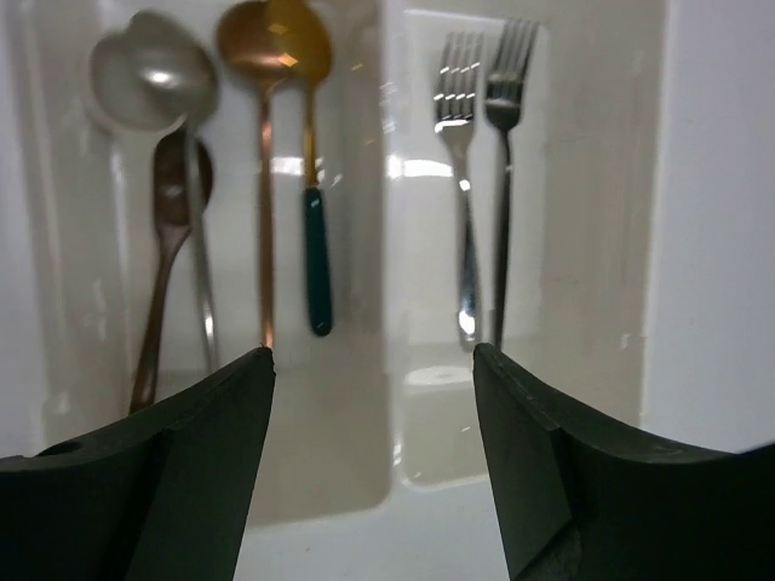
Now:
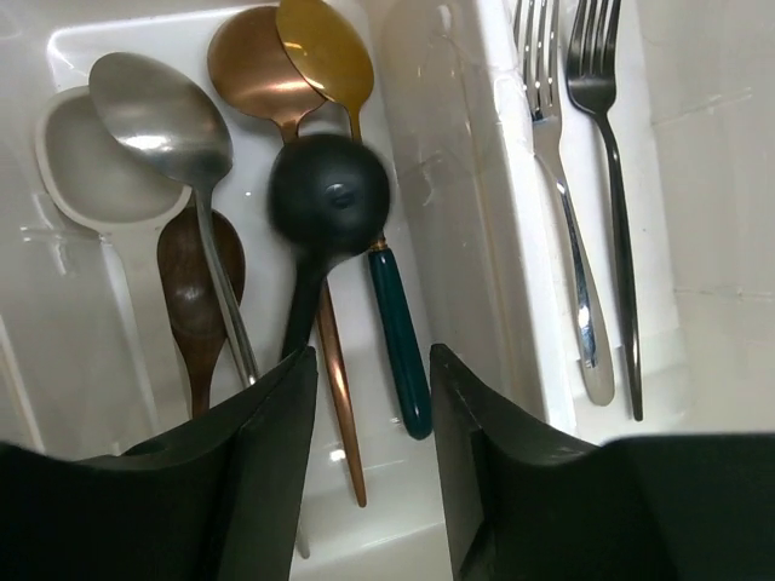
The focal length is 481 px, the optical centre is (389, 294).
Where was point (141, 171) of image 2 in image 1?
[152, 97]
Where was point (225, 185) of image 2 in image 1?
[211, 120]
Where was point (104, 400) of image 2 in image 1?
[95, 249]
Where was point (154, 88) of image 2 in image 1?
[172, 42]
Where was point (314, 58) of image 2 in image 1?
[287, 43]
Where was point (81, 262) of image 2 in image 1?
[97, 152]
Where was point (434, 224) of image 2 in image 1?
[351, 178]
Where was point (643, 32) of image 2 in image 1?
[550, 76]
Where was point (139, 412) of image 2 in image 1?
[116, 270]
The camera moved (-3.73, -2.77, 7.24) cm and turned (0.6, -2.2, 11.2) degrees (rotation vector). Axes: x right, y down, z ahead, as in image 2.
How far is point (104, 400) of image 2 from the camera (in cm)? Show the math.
Same point in image 1: (95, 249)
Lens distortion: small
With the camera's turn undone = (95, 249) rotated by (-0.6, 2.2, -11.2) degrees = (117, 310)
Disparity in y = 310 − 400 = -90 px
Pixels from centre = 310 − 294 = 16 px
Depth = (focal length × move down − pixels from centre × move ahead) ÷ disparity = (481 × (-2.77) − 16 × 7.24) ÷ (-90) = (-1332.37 − 115.84) ÷ (-90) = -1448.21 ÷ (-90) = 16.1 cm
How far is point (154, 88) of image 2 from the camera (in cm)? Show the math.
Same point in image 1: (172, 42)
Lens distortion: small
With the camera's turn undone = (172, 42) rotated by (-0.6, 2.2, -11.2) degrees = (152, 97)
Disparity in y = 97 − 88 = 9 px, too small to triangulate
Estimated depth ≈ 15.7 cm
